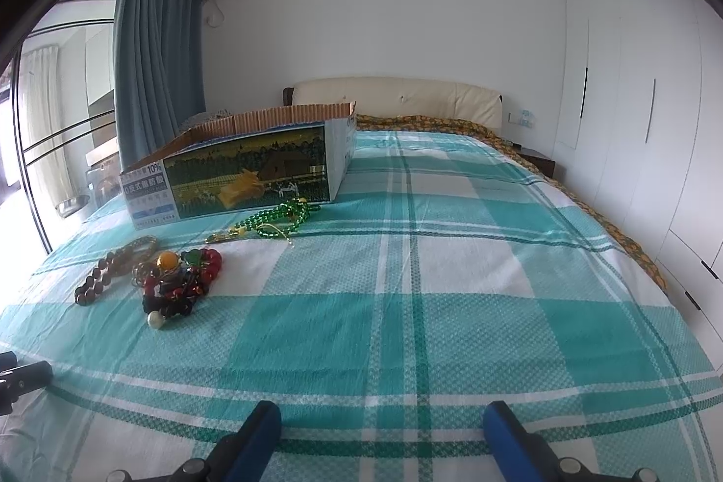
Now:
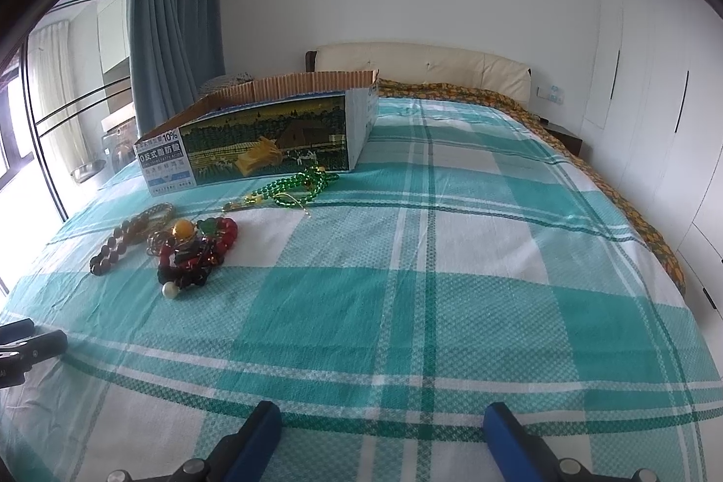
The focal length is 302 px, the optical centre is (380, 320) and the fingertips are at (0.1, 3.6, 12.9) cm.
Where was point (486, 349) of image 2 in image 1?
[478, 363]
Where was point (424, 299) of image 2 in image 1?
[412, 320]
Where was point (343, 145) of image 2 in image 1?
[323, 176]
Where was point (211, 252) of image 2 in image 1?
[196, 282]
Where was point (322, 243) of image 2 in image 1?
[306, 271]
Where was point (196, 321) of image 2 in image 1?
[181, 350]
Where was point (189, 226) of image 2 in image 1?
[173, 257]
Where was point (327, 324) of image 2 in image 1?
[316, 348]
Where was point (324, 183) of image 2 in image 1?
[306, 213]
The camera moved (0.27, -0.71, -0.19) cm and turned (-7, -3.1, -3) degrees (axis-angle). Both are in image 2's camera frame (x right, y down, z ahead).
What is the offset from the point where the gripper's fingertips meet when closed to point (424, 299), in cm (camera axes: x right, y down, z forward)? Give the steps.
Match in image 1: (412, 320)
Lens distortion: small
Without the rotation = (412, 320) rotated by (7, 3.1, 3) degrees = (430, 285)
Parallax in y = 285 − 299 = -14 px
Pixels from centre = 285 − 320 = -35 px
Depth = (focal length × move down − pixels from centre × move ahead) / parallax = (302 × (-0.71) − (-35) × (-0.19)) / (-14) = (-214.42 − 6.65) / (-14) = -221.07 / (-14) = 15.8 cm
Right of the camera = (x − centre x) × depth / focal length = (424 − 380) × 15.8 / 302 = 2.3 cm
Down from the camera = (y − centre y) × depth / focal length = (299 − 320) × 15.8 / 302 = -1.1 cm
Offset = (right, down, depth) − fingertips = (2.3, -1.1, 15.8) − (0.1, 3.6, 12.9) = (2.2, -4.7, 2.9) cm
Would the fingertips close on that exact spot? no
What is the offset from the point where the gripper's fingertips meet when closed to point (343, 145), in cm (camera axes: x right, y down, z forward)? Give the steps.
Match in image 1: (323, 176)
Lens distortion: too large to triangulate
Estimated depth ≈ 24.7 cm
Right of the camera ≈ -3.5 cm
Down from the camera ≈ -16.4 cm
Offset = (right, down, depth) − fingertips = (-3.5, -16.4, 24.7) − (0.1, 3.6, 12.9) = (-3.6, -20.0, 11.8) cm
Would the fingertips close on that exact spot? no
